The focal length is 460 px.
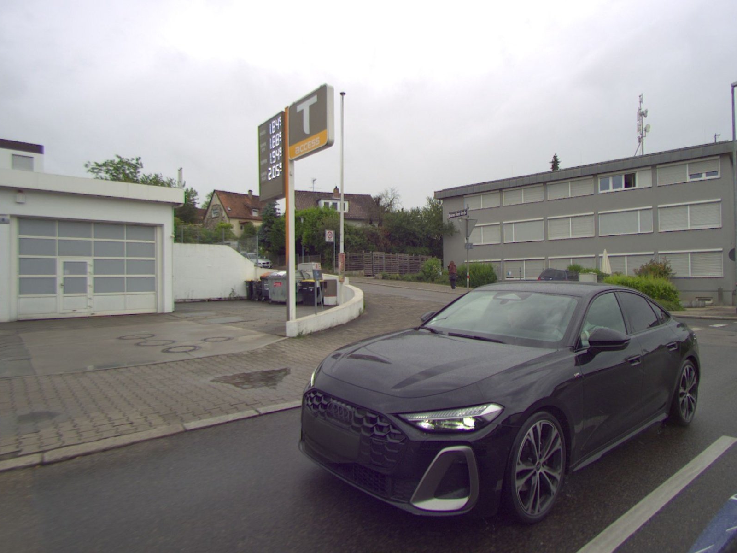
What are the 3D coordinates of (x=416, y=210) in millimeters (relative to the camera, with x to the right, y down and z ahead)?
(4628, -6028, 43579)

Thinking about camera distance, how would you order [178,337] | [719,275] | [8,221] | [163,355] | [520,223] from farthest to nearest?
[520,223]
[719,275]
[8,221]
[178,337]
[163,355]

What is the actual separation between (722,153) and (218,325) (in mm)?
33736

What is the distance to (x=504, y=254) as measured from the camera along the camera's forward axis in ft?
133

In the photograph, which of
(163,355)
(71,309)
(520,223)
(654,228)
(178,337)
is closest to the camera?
(163,355)

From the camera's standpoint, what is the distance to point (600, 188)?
115 ft

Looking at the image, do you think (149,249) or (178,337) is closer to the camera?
(178,337)

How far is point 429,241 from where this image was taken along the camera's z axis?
45863mm

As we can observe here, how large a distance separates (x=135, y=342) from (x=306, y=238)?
2863 centimetres

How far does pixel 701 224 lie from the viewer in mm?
30632

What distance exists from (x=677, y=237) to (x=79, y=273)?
3530cm

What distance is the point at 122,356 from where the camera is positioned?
26.7ft

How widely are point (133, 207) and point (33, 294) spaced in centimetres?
406

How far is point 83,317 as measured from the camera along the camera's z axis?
15.5 m

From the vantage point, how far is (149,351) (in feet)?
28.2

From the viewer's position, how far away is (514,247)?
39.8m

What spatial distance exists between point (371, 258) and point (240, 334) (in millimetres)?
25190

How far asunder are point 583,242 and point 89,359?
35.7 m

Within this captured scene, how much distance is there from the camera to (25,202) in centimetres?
1456

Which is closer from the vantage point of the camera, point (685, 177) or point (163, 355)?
point (163, 355)

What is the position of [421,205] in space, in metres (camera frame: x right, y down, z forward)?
(5.46, -6.99, 46.59)

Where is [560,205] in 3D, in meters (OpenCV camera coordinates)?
(15.76, -5.58, 37.00)

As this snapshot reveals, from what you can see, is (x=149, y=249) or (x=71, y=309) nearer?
(x=71, y=309)
